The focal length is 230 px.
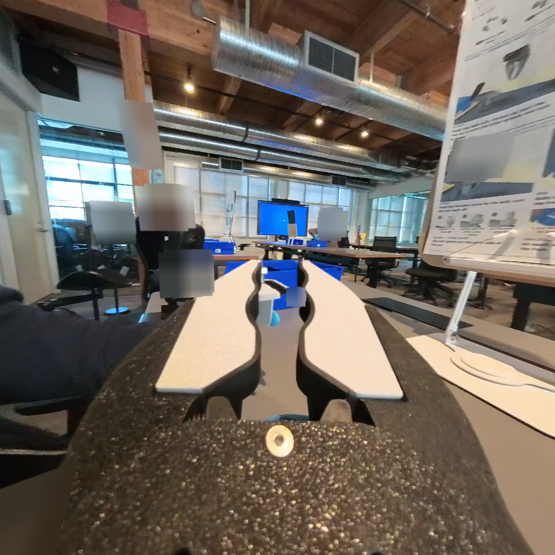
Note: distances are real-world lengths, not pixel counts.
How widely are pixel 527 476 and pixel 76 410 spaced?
0.426m

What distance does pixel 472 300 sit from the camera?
3.746 m

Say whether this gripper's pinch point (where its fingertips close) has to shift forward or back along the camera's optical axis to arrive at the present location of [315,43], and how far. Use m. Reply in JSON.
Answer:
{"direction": "forward", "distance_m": 2.184}

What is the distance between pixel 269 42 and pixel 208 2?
0.944 m

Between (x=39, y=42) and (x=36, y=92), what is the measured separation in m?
0.546

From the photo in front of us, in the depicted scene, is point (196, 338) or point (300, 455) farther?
point (196, 338)

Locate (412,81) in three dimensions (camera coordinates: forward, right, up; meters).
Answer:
(3.456, 2.001, 2.915)

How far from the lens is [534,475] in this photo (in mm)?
194

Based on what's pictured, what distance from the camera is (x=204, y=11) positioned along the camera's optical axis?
2486mm

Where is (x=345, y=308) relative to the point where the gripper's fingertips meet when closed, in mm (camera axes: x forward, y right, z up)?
(-51, 26, -20)

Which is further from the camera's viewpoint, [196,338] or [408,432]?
[196,338]

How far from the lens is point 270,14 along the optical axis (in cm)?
230.5

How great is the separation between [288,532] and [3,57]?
4394 mm

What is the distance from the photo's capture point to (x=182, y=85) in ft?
12.258

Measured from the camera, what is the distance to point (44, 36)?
2830 millimetres

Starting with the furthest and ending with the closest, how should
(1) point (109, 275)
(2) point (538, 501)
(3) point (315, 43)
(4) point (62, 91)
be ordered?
(4) point (62, 91) → (3) point (315, 43) → (1) point (109, 275) → (2) point (538, 501)

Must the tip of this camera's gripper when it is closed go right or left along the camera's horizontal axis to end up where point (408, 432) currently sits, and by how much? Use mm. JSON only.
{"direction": "right", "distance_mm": 31}

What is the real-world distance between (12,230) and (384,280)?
5.739 meters

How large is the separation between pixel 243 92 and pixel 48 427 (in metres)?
4.651

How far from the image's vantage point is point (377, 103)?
9.695ft

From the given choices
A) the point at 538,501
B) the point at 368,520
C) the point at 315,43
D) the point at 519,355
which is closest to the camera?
the point at 368,520

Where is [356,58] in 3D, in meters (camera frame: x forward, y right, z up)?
(2.532, 0.860, 2.378)

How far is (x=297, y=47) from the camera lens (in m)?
2.379

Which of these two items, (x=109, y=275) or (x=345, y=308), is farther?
(x=109, y=275)

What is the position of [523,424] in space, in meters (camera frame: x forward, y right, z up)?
(0.247, 0.261, -0.156)

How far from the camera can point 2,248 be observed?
2259 mm

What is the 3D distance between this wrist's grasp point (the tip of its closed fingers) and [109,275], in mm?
484
